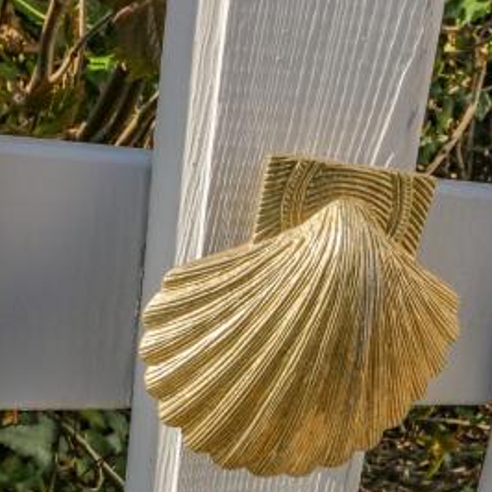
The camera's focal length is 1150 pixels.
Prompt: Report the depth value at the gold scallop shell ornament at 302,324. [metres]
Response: Close to 0.319 metres.

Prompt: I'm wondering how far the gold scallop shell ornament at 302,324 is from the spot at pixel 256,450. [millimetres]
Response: approx 44 millimetres

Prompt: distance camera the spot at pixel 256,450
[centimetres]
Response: About 33.9 centimetres from the camera.

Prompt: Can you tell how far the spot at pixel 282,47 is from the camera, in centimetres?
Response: Approximately 34.0 centimetres.

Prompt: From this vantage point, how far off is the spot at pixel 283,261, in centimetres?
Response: I'd estimate 32.2 centimetres.

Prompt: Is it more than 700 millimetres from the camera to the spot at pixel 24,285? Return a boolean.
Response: false

